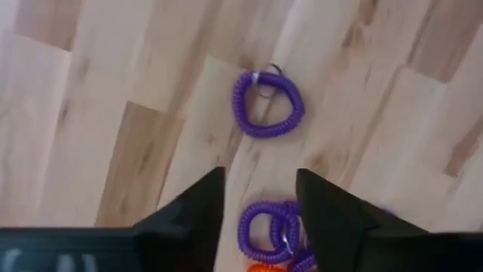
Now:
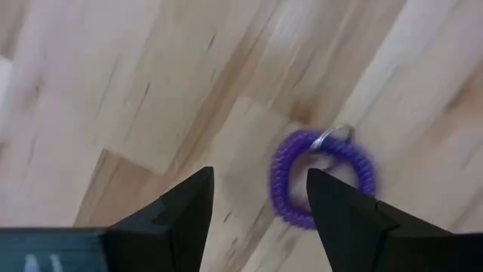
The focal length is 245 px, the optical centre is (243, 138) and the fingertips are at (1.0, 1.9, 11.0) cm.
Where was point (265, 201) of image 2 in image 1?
[234, 126]
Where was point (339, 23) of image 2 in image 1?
[261, 1]
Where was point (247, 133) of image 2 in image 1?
[215, 80]
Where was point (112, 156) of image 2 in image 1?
[132, 105]
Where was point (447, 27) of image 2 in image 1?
out of view
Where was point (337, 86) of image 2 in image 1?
[267, 41]
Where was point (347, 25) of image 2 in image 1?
[266, 2]
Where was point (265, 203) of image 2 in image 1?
[234, 127]
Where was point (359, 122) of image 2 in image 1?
[286, 64]
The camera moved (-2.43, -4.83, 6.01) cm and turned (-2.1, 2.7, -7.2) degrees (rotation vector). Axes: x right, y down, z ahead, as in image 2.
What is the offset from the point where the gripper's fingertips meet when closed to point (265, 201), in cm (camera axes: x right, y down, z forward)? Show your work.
In image 1: (234, 126)
Lens distortion: small
With the camera's turn undone = (234, 126) rotated by (2.1, -2.7, 7.2) degrees = (225, 115)
Shift in y = 115 - 201 = -86 px
Pixels from centre = 115 - 138 = -23 px
Depth = (focal length * move down - pixels from centre * move ahead) / shift = (245 * (-4.83) - (-23) * 6.01) / (-86) = (-1183.35 - (-138.23)) / (-86) = -1045.12 / (-86) = 12.2 cm
Right of the camera = (x - centre x) * depth / focal length = (265 - 243) * 12.2 / 245 = 1.1 cm
Down from the camera = (y - centre y) * depth / focal length = (201 - 138) * 12.2 / 245 = 3.1 cm
From the fingertips = (right, down, depth) - fingertips = (1.1, 3.1, 12.2) - (1.0, 1.9, 11.0) = (0.1, 1.2, 1.2) cm
If I closed now, would that point be between the fingertips? maybe
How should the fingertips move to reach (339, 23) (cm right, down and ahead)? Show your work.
In image 1: (261, 1)
Lens distortion: small
With the camera's turn undone = (261, 1) rotated by (2.1, -2.7, 7.2) degrees = (268, -8)
Shift in x = 268 - 339 = -71 px
Pixels from centre = 268 - 243 = 25 px
Depth = (focal length * move right - pixels from centre * move ahead) / shift = (245 * (-2.43) - 25 * 6.01) / (-71) = (-595.35 - 150.25) / (-71) = -745.6 / (-71) = 10.5 cm
Right of the camera = (x - centre x) * depth / focal length = (339 - 243) * 10.5 / 245 = 4.1 cm
Down from the camera = (y - centre y) * depth / focal length = (23 - 138) * 10.5 / 245 = -4.9 cm
From the fingertips = (right, down, depth) - fingertips = (4.1, -4.9, 10.5) - (1.0, 1.9, 11.0) = (3.1, -6.8, -0.5) cm
If I closed now, would that point be between the fingertips? no
